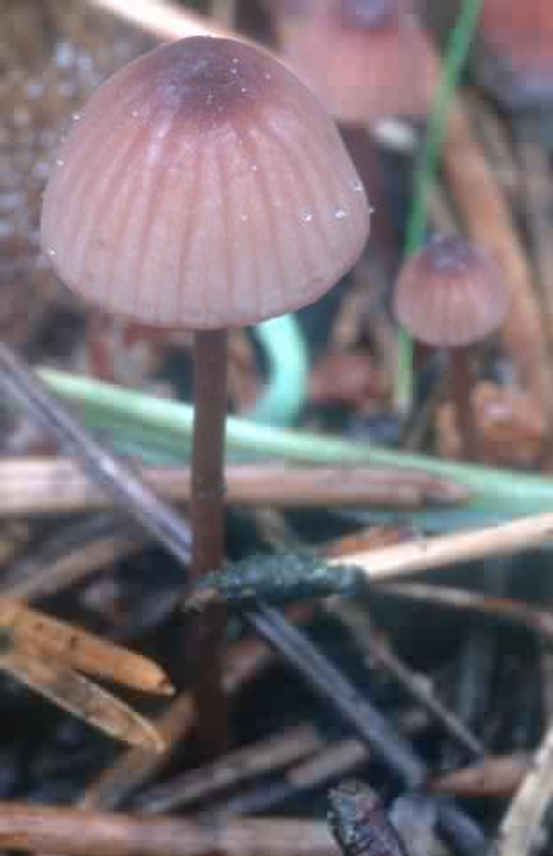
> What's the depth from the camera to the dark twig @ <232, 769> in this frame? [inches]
3.0 inches
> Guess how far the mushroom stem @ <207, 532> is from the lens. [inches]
2.9 inches
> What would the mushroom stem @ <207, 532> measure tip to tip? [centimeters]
1.9 centimeters
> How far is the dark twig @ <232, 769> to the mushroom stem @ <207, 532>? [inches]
0.5 inches
